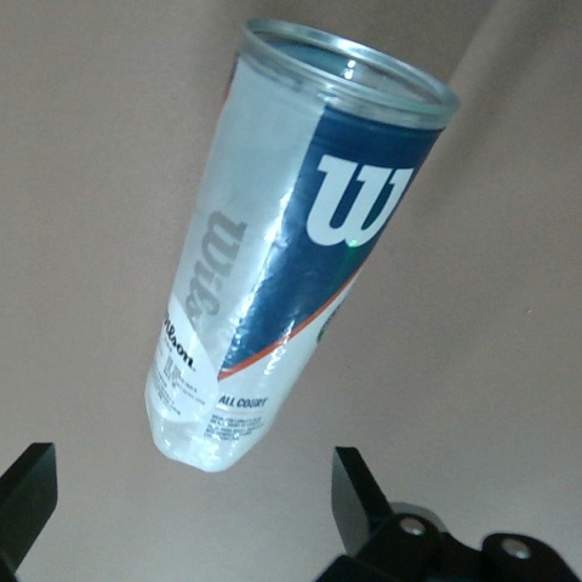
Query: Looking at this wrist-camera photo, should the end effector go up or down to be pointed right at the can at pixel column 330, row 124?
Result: up
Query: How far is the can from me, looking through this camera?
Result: around 13.7 centimeters
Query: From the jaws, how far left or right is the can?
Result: 4.1 centimeters right
